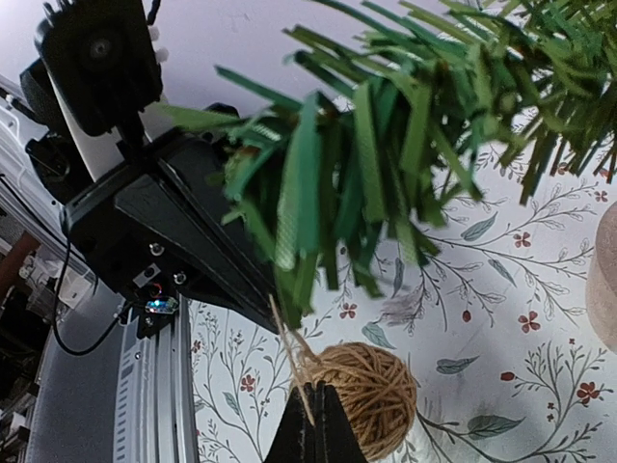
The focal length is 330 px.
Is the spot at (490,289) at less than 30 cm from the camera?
Yes.
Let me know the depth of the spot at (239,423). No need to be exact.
23 cm.
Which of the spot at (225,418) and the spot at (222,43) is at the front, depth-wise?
The spot at (225,418).
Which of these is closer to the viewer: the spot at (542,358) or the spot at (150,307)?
The spot at (542,358).
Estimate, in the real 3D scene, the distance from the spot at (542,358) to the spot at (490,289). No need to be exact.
6 cm.
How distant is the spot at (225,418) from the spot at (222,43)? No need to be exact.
54 cm.
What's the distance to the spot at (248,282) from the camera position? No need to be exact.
10 cm.
